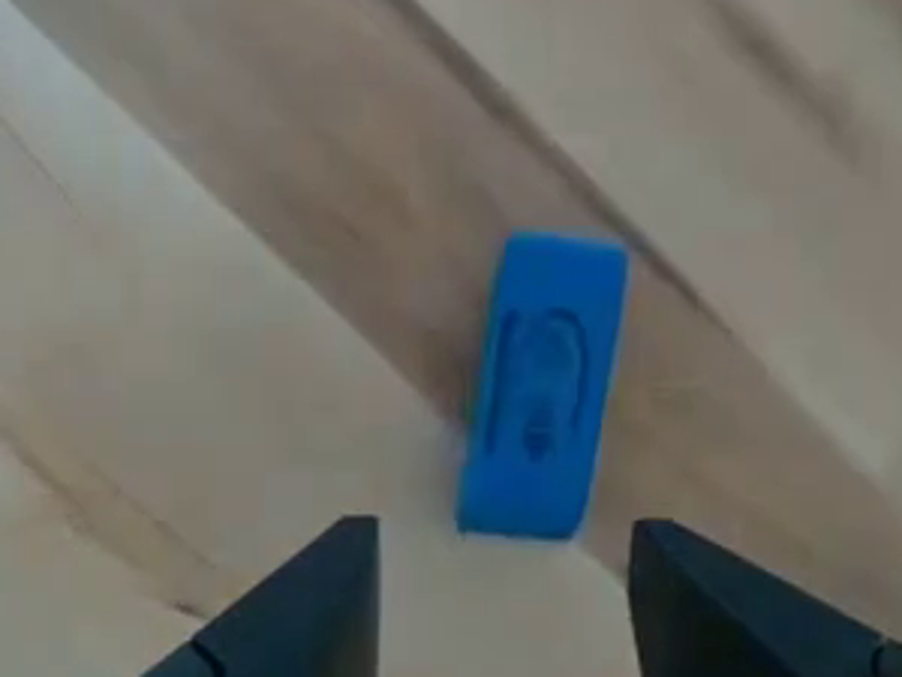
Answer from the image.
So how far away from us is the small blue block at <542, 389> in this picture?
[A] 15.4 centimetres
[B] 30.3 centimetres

A

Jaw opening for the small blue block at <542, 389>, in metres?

0.020 metres

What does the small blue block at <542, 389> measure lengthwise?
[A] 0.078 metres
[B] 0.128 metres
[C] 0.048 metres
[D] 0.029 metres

C

